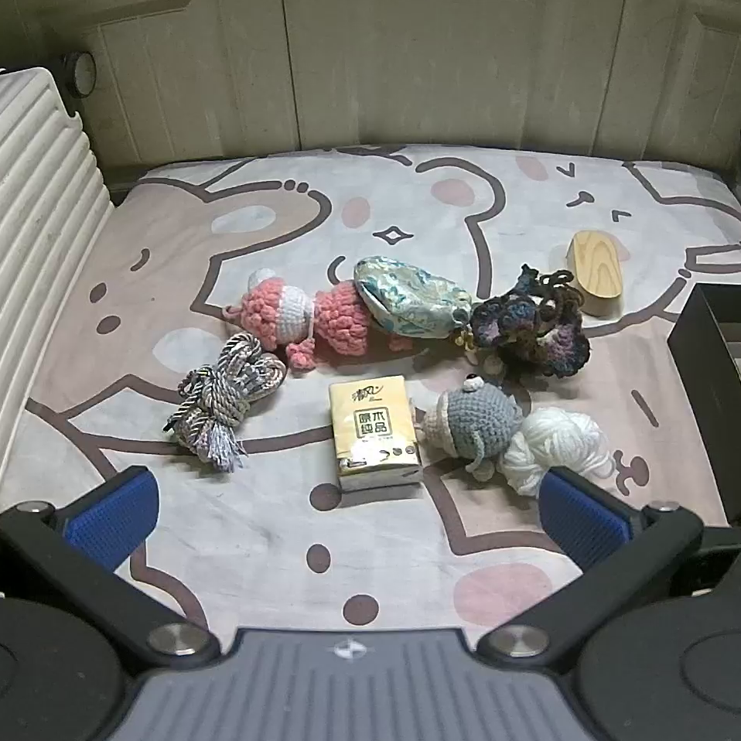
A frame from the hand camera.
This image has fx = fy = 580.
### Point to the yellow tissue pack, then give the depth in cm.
x=374, y=431, 37.6 centimeters

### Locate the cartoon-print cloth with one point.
x=271, y=205

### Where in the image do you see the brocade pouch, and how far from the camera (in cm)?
x=412, y=299, 40.8 centimeters

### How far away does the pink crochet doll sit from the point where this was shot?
Seen from the camera, the pink crochet doll lies at a depth of 43.8 centimeters.

